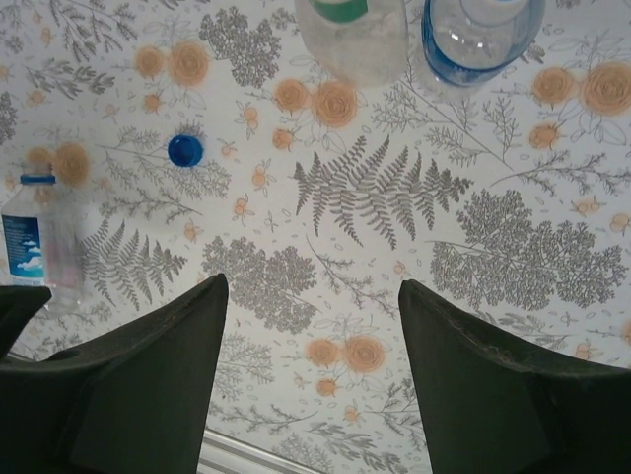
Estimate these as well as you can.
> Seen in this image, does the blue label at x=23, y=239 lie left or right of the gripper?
left
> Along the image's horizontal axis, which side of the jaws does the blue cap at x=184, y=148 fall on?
left
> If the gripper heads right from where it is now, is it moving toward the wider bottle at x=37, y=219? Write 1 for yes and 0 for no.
0
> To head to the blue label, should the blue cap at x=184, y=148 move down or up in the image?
down
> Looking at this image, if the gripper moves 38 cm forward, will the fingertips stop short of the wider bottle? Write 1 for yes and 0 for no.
0
